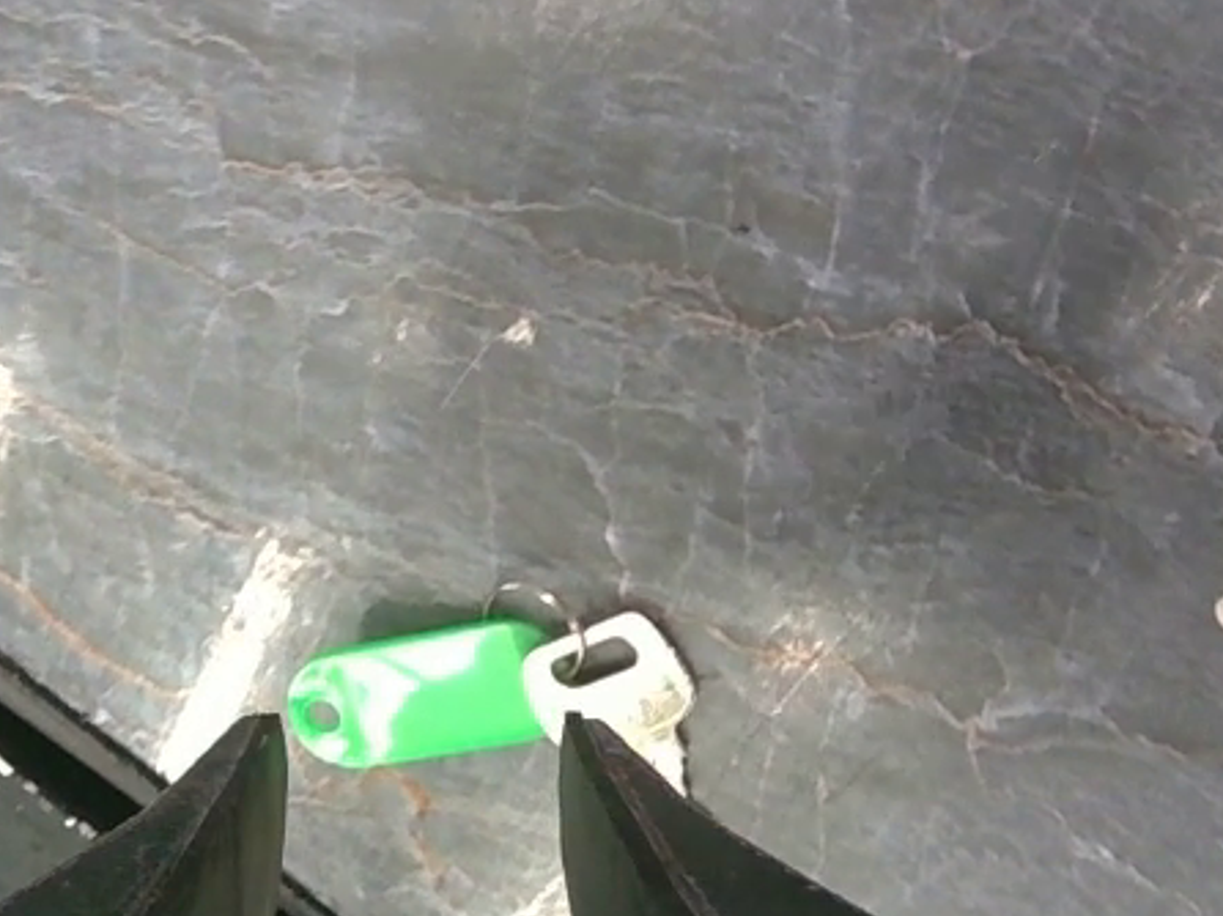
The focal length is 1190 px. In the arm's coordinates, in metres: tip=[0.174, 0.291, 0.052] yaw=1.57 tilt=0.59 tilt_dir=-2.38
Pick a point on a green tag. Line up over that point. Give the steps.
Green tag: at (396, 700)
Where the gripper would land: (540, 605)
Error right in the picture: about -0.021 m
Error up in the picture: about -0.016 m
Picture right, in the arm's axes = (cos(yaw), sin(yaw)) = (cos(1.57), sin(1.57)) = (0.001, 1.000)
Picture up, in the arm's axes = (-sin(yaw), cos(yaw)) = (-1.000, 0.001)
Move = error right * picture right + error up * picture up = -0.021 * (0.001, 1.000) + (-0.016) * (-1.000, 0.001) = (0.016, -0.021) m
New position = tip + move = (0.174, 0.291) + (0.016, -0.021) = (0.190, 0.270) m
Distance to move = sqrt(0.016^2 + (-0.021)^2) = 0.026 m
Lined up before moving (within 0.02 m)? 0.026 >= 0.02, so no
